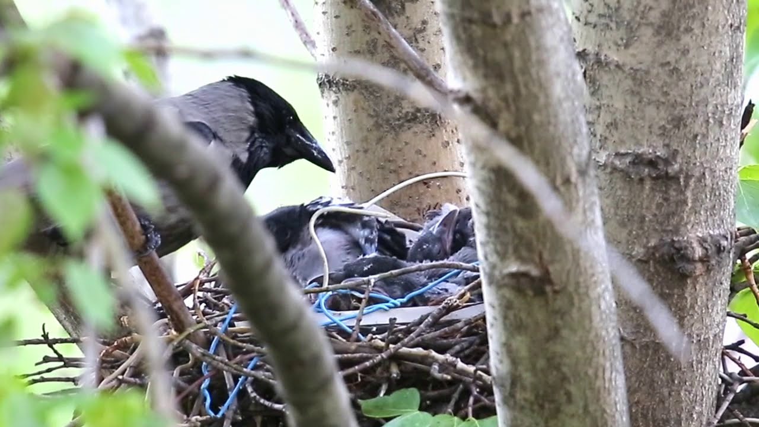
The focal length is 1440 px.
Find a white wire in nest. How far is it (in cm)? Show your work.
Location: (369, 212)
Opposite edges: (316, 242), (457, 171)
Apparent size = √((457 - 316)² + (242 - 171)²) = 158 px
Real size ≈ 13.4 cm
Distance from the camera = focal length × real size / apparent size = 1440 × 13.4 / 158 = 122.1 cm
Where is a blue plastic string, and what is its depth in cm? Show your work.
Location: (330, 321)
Opposite edges: (200, 385), (478, 262)
Apparent size = √((478 - 200)² + (385 - 262)²) = 304 px
Real size ≈ 22.4 cm
Distance from the camera = focal length × real size / apparent size = 1440 × 22.4 / 304 = 106.1 cm
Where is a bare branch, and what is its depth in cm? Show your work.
Location: (153, 267)
Opposite edges: (109, 191), (200, 345)
Apparent size = √((200 - 109)² + (345 - 191)²) = 179 px
Real size ≈ 12.1 cm
Distance from the camera = focal length × real size / apparent size = 1440 × 12.1 / 179 = 97.3 cm
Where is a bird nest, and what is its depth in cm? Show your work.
Location: (353, 342)
Opposite edges: (26, 376), (485, 346)
Apparent size = √((485 - 26)² + (376 - 346)²) = 460 px
Real size ≈ 32.6 cm
Distance from the camera = focal length × real size / apparent size = 1440 × 32.6 / 460 = 102.1 cm
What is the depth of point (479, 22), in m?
0.678
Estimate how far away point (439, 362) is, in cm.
98.1
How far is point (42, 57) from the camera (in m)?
0.554
